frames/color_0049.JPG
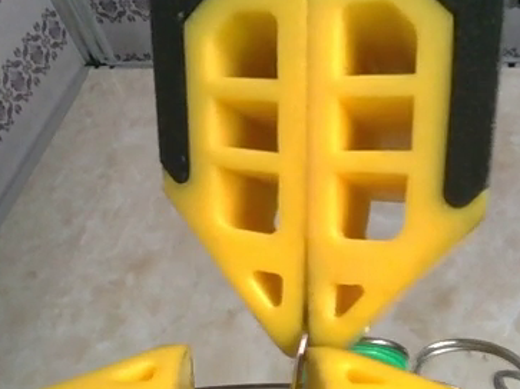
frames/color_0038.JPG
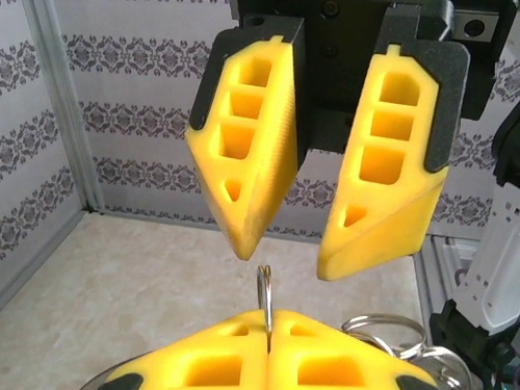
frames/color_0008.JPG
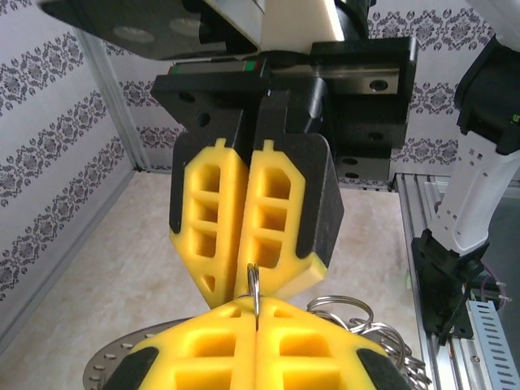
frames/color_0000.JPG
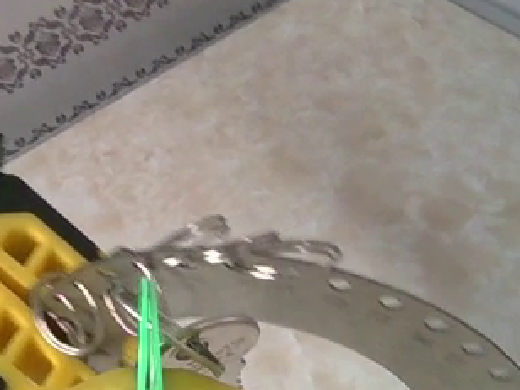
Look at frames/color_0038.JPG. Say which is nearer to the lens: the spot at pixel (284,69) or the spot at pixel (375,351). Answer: the spot at pixel (375,351)
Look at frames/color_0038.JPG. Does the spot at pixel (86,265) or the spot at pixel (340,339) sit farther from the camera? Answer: the spot at pixel (86,265)
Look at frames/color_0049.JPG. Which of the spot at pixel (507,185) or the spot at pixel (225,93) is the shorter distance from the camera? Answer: the spot at pixel (225,93)
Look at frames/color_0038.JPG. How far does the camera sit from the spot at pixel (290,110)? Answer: 13.4 cm
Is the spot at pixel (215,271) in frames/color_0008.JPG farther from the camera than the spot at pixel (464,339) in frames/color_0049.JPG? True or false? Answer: false
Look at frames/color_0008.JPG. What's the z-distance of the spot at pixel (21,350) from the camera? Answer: 56.3 cm
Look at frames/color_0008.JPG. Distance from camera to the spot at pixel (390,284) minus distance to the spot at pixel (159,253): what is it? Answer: -10.4 cm
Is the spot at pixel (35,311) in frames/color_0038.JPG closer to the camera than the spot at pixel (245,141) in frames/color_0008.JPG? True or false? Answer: false
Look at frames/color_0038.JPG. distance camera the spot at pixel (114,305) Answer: 71.3 cm
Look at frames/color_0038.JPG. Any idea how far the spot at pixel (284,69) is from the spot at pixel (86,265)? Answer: 76.8 cm
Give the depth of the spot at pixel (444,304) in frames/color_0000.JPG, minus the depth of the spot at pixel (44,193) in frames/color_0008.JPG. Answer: -13.6 cm
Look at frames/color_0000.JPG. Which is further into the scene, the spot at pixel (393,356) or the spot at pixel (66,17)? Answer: the spot at pixel (66,17)
